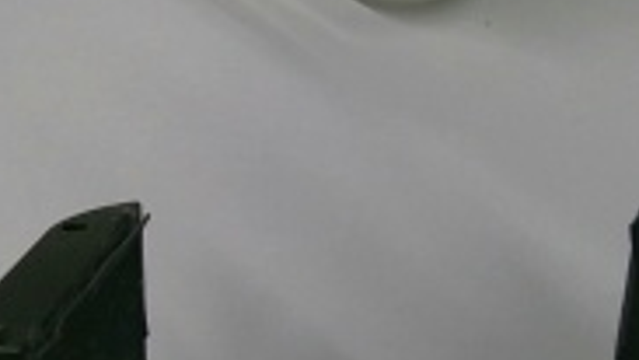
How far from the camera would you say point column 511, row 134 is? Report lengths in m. 0.179
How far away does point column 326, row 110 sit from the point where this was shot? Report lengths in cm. 18.3
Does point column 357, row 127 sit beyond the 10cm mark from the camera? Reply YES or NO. YES
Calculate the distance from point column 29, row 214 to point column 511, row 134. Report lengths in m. 0.111
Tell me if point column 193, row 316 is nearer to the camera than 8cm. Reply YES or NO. NO
